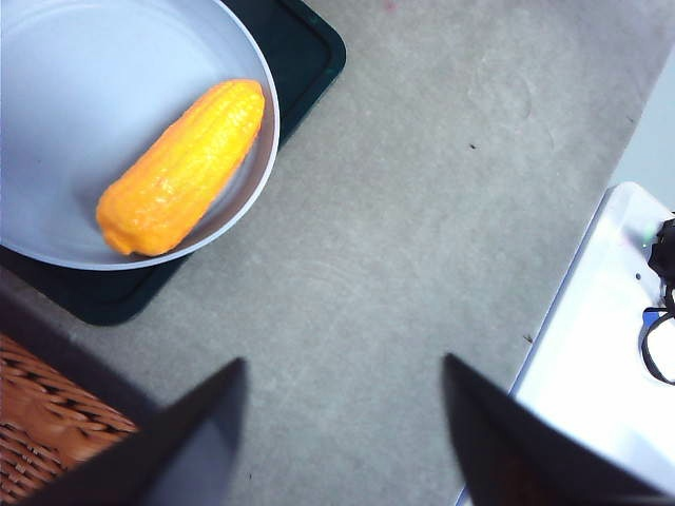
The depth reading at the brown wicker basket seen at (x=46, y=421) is 22.8 centimeters.
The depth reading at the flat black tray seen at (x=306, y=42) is 36.5 centimeters.
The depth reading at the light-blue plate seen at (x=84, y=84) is 31.0 centimeters.
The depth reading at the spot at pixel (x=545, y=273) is 39.6 centimeters.
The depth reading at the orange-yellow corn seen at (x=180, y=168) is 26.9 centimeters.
